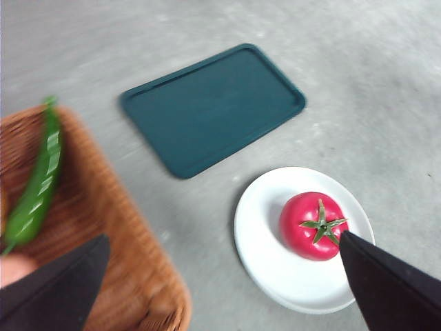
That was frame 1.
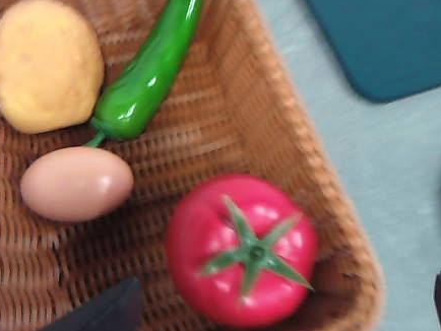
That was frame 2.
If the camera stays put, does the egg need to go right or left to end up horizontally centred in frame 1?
right
